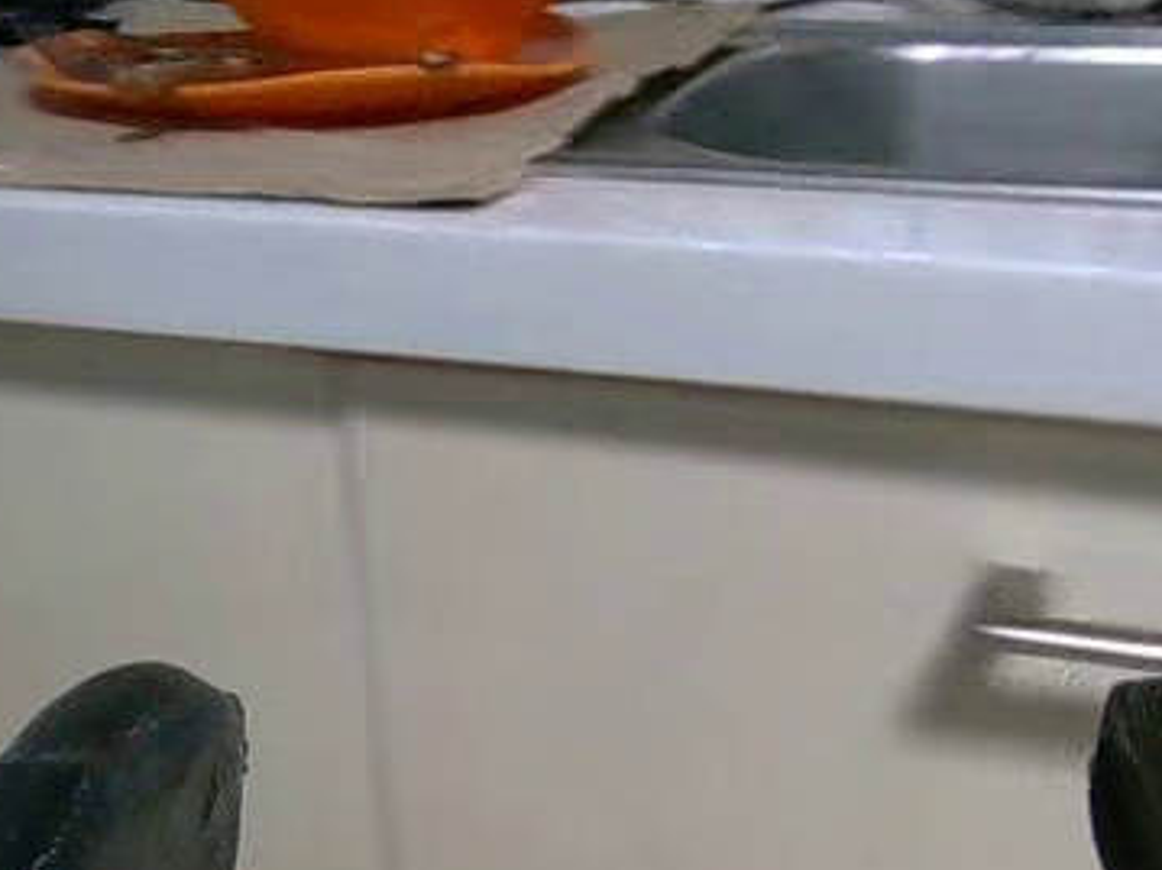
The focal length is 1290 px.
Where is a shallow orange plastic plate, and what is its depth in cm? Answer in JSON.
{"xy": [396, 85], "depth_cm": 46.0}
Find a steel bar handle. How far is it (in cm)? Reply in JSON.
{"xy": [1008, 625], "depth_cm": 33.5}
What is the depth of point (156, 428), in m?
0.41
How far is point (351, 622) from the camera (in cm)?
42.5
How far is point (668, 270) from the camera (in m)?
0.32
